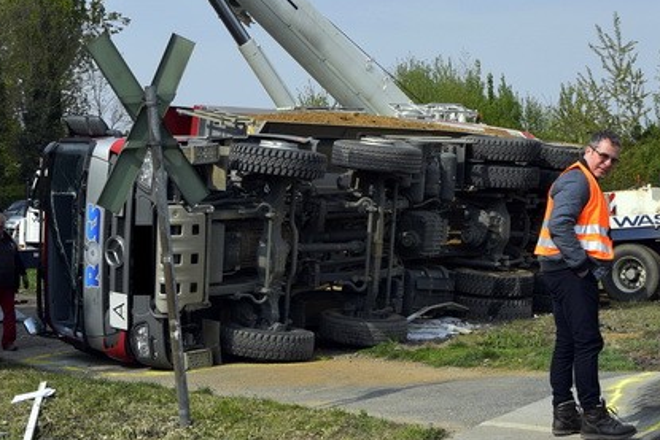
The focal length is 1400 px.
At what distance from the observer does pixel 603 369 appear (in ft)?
37.6

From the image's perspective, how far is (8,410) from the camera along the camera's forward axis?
10.2 meters

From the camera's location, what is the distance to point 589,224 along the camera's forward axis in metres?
8.17

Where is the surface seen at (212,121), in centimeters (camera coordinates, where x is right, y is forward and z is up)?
(-120, 1416, 100)

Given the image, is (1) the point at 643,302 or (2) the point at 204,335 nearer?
(2) the point at 204,335

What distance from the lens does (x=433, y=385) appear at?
11496mm

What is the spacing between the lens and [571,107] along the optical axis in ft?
103

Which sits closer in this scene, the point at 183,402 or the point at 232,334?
the point at 183,402

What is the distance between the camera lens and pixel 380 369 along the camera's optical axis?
12800 mm

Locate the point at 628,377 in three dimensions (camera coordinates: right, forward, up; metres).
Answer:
(2.26, 10.80, -1.18)

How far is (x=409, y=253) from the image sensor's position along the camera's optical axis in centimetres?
1594

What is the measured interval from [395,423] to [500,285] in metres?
7.31

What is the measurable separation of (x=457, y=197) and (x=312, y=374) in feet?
16.1

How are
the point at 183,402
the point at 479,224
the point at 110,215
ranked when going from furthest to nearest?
the point at 479,224, the point at 110,215, the point at 183,402

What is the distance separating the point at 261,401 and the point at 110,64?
2.75 m

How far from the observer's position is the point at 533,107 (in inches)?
1410

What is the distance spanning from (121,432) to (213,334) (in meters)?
4.11

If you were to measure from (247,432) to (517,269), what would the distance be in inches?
355

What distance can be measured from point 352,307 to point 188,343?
2404 mm

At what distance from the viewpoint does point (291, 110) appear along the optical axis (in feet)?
51.0

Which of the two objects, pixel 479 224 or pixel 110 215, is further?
pixel 479 224

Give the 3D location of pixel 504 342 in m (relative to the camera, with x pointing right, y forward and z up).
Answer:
(1.66, 13.49, -1.16)

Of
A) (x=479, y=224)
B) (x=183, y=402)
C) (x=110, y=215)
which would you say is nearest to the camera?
(x=183, y=402)
